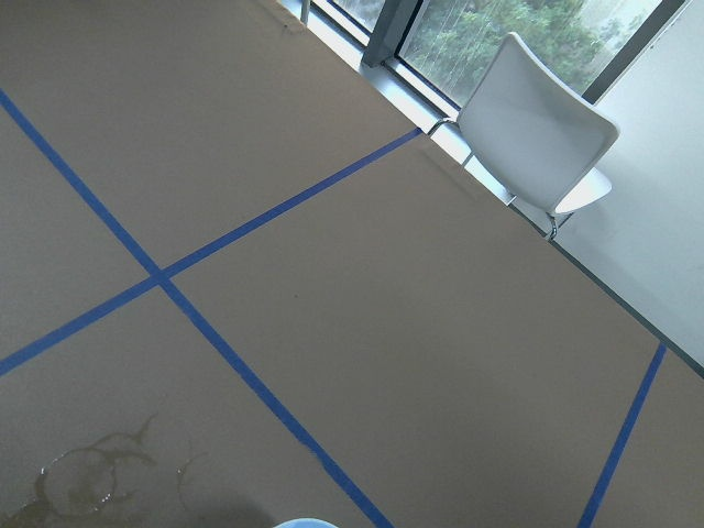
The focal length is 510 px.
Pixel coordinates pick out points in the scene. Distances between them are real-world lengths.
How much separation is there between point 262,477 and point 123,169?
30.5 centimetres

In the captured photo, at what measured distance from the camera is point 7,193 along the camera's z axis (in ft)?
1.39

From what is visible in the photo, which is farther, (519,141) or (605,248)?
(605,248)

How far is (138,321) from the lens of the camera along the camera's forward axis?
401 mm

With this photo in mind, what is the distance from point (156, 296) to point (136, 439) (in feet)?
0.38

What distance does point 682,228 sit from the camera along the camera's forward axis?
154.2 centimetres

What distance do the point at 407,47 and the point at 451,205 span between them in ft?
6.23

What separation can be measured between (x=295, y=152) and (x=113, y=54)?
224 millimetres

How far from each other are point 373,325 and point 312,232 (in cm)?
11.3

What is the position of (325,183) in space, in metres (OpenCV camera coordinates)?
(-0.030, -0.087, 0.556)

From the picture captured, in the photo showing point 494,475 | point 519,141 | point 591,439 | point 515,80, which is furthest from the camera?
point 519,141

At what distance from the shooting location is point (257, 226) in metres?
0.49

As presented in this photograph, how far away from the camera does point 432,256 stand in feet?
1.80

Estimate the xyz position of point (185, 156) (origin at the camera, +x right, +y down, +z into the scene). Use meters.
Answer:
(-0.168, -0.106, 0.510)

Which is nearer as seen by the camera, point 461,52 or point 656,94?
point 656,94

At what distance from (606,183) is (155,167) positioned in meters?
1.42

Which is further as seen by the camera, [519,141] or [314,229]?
[519,141]

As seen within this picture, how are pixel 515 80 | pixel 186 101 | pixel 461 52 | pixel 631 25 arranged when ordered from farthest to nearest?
pixel 461 52 > pixel 631 25 > pixel 515 80 > pixel 186 101

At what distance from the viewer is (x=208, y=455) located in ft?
1.19

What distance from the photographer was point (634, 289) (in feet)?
5.70

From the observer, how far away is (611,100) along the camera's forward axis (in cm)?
151.7

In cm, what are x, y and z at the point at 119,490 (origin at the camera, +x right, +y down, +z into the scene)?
(-15.3, 15.0, 33.3)

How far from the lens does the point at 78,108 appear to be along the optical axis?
498 millimetres
